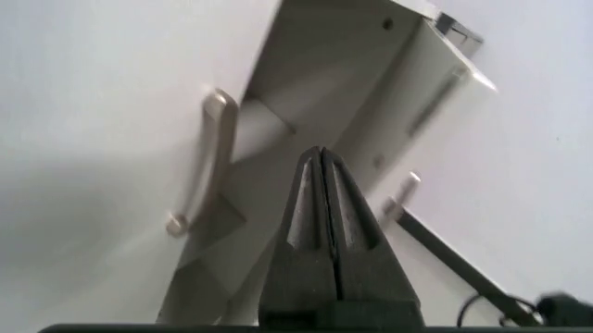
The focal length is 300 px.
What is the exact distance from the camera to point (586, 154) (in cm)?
68.1
